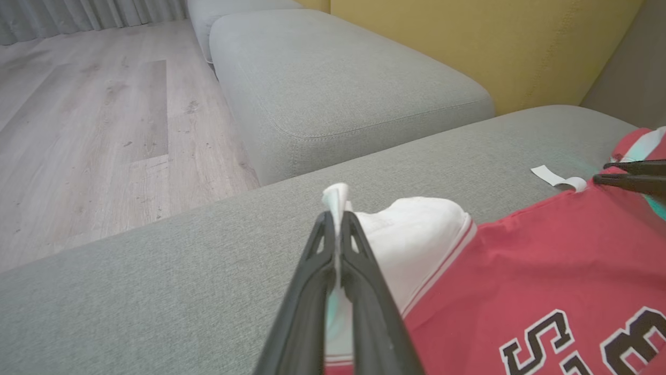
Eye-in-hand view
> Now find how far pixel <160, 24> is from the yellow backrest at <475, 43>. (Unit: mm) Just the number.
3041
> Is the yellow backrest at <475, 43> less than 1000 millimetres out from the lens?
Yes
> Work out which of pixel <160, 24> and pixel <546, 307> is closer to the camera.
pixel <546, 307>
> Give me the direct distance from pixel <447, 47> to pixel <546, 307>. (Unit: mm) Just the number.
776
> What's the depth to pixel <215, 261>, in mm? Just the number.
228
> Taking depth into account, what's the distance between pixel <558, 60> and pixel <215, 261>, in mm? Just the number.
771
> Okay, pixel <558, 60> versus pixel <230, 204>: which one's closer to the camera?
pixel <230, 204>
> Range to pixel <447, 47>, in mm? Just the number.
759
